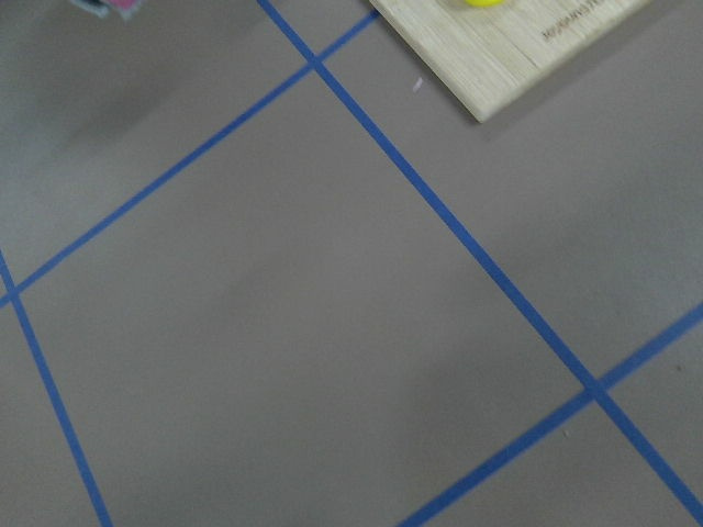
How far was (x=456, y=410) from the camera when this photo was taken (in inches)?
15.56

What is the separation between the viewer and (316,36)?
1.716ft

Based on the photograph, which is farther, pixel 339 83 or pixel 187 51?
pixel 187 51

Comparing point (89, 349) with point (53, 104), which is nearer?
point (89, 349)

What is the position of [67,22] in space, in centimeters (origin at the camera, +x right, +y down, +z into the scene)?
(-34.9, -29.3, 61.9)

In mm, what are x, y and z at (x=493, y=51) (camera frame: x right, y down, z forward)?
(126, -189, 455)

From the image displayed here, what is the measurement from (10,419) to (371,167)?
421 millimetres

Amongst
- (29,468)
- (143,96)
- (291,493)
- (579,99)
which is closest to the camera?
(291,493)

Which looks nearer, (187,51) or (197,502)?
(197,502)

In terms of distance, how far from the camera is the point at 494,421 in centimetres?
38.6

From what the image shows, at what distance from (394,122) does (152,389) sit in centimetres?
33.1

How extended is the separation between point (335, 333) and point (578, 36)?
331 mm

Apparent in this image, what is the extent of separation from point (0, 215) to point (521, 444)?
57.6cm

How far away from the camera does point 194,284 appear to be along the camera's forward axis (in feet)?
1.568

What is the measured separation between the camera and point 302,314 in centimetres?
44.6

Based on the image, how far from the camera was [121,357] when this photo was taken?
476 mm

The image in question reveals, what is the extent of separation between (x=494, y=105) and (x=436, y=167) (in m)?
0.072

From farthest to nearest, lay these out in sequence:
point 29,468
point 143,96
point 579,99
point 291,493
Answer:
1. point 143,96
2. point 29,468
3. point 579,99
4. point 291,493

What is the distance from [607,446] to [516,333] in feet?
0.329

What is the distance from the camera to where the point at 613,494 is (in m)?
0.355

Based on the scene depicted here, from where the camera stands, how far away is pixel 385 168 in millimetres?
465

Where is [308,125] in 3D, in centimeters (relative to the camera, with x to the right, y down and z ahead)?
(-4.4, -13.3, 49.7)

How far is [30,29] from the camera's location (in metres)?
0.632
